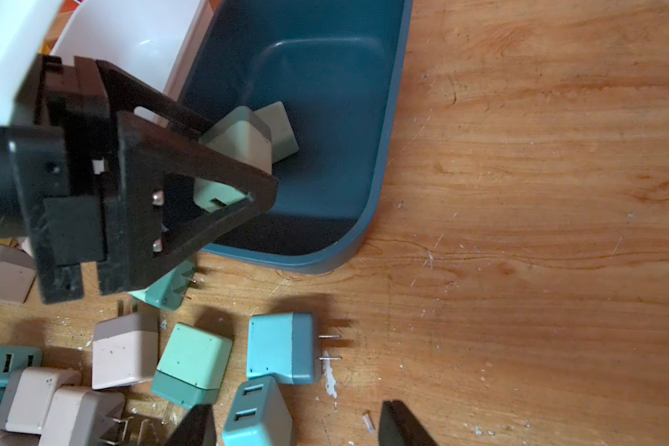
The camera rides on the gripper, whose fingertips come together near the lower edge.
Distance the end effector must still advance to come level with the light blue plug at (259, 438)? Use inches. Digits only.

1.7

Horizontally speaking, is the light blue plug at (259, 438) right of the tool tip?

No.

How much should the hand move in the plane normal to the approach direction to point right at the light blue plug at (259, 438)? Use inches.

0.8 to the left, 3.0 down

